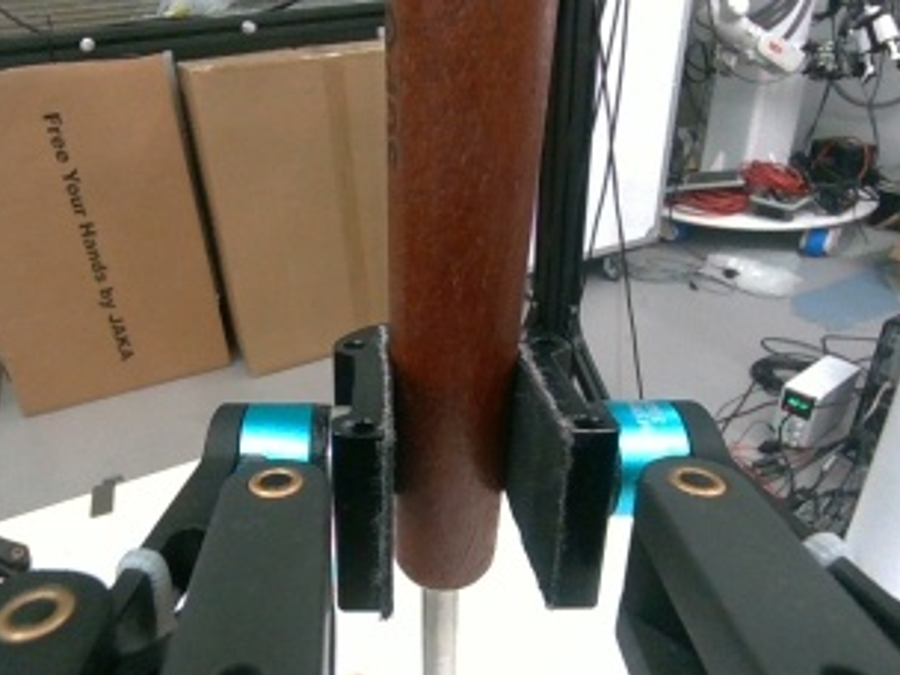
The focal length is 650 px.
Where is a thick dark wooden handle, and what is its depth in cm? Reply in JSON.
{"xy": [469, 45], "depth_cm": 7.2}
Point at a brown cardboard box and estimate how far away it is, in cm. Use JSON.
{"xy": [45, 140], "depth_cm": 158.2}
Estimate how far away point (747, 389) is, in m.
1.777
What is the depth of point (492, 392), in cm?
9.4
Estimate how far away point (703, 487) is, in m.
0.070
